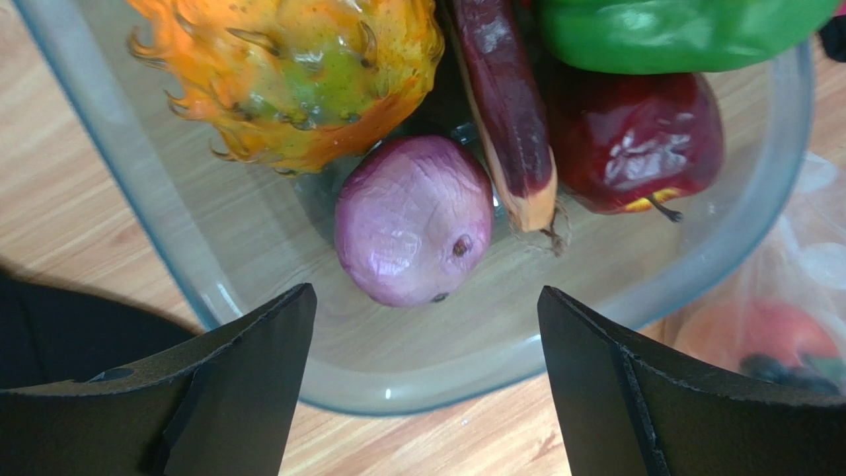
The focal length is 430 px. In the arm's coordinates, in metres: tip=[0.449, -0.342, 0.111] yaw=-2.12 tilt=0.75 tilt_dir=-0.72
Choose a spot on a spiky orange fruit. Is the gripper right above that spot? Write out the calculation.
Spiky orange fruit: at (304, 73)
Spot straight below the gripper: (418, 282)
Offset right in the picture ≈ -0.037 m
Offset up in the picture ≈ 0.069 m
Picture right, in the arm's axes = (cos(yaw), sin(yaw)) = (cos(-2.12), sin(-2.12)) = (-0.522, -0.853)
Picture up, in the arm's axes = (-sin(yaw), cos(yaw)) = (0.853, -0.522)
Move = offset right × picture right + offset up × picture up = -0.037 × (-0.522, -0.853) + 0.069 × (0.853, -0.522) = (0.078, -0.004) m
New position = tip + move = (0.449, -0.342) + (0.078, -0.004) = (0.527, -0.346) m
Length of the move = √(0.078² + (-0.004)²) = 0.078 m
Lined up (within 0.02 m)? 0.078 ≥ 0.02, so no
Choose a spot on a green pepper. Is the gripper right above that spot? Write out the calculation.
Green pepper: at (624, 37)
Spot straight below the gripper: (418, 282)
Offset right in the picture ≈ 0.059 m
Offset up in the picture ≈ 0.085 m
Picture right, in the arm's axes = (cos(yaw), sin(yaw)) = (cos(-2.12), sin(-2.12)) = (-0.522, -0.853)
Picture up, in the arm's axes = (-sin(yaw), cos(yaw)) = (0.853, -0.522)
Move = offset right × picture right + offset up × picture up = 0.059 × (-0.522, -0.853) + 0.085 × (0.853, -0.522) = (0.042, -0.095) m
New position = tip + move = (0.449, -0.342) + (0.042, -0.095) = (0.491, -0.437) m
Length of the move = √(0.042² + (-0.095)²) = 0.104 m
Lined up (within 0.02 m)? 0.104 ≥ 0.02, so no
